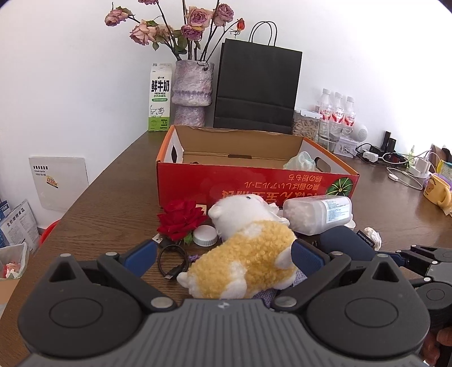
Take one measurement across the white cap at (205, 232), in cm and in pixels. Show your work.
Real span ≈ 2.8 cm
Endpoints: (205, 224), (205, 247)
Apparent span = 247 - 224 = 23 px
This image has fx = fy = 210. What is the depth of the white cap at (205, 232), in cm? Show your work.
Distance from the camera = focal length * real span / apparent span = 210 * 2.8 / 23 = 25.6 cm
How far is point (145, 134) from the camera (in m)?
0.623
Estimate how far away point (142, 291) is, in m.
0.064
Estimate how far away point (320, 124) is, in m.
0.660
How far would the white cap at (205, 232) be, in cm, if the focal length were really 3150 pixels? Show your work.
Distance from the camera = focal length * real span / apparent span = 3150 * 2.8 / 23 = 383.5 cm
